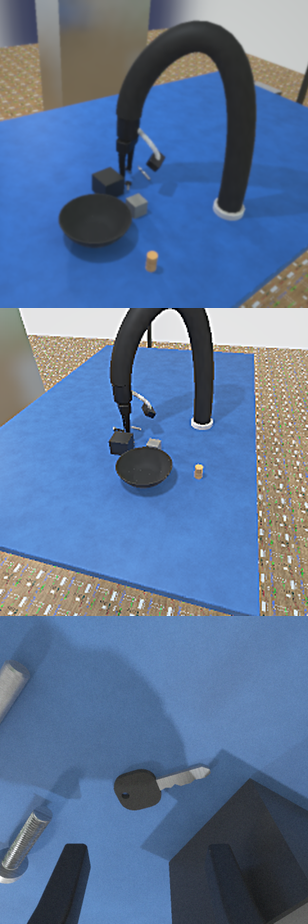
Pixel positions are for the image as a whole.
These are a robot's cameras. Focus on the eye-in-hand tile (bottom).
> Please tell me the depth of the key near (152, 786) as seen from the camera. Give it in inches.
4.8
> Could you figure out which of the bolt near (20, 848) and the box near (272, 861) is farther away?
bolt
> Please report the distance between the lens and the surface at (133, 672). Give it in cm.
9.9
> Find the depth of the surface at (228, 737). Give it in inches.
4.4
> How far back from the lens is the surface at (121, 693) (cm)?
10.3
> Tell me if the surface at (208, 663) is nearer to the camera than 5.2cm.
No
